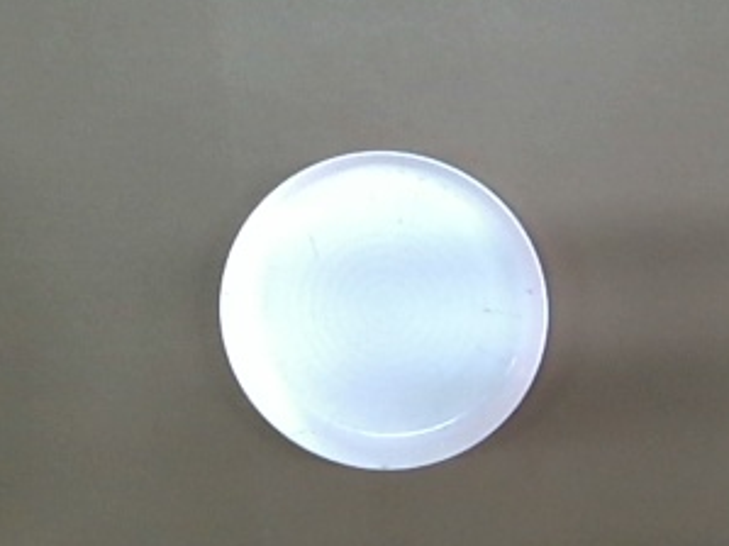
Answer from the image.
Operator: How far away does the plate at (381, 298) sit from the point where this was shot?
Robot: about 0.547 m
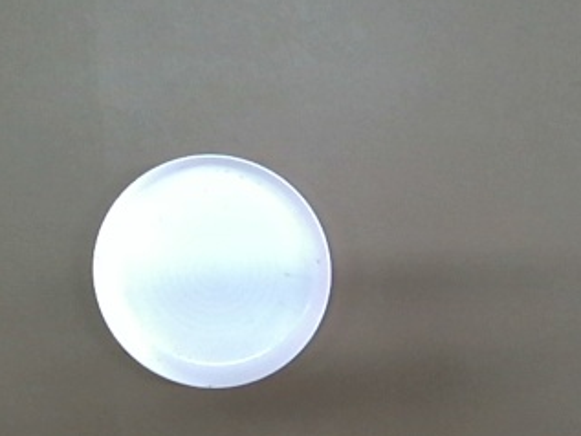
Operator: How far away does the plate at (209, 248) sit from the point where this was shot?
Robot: about 0.564 m
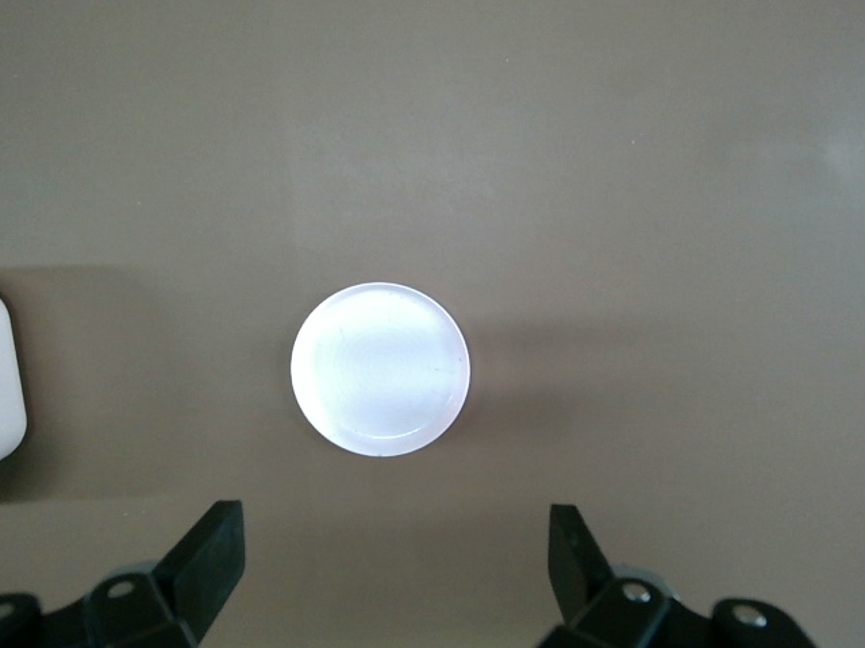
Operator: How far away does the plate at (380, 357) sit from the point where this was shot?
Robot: about 0.555 m
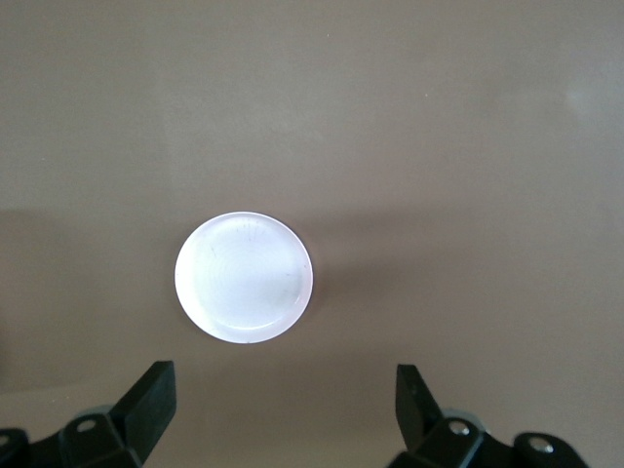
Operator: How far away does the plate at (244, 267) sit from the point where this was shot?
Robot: about 0.523 m
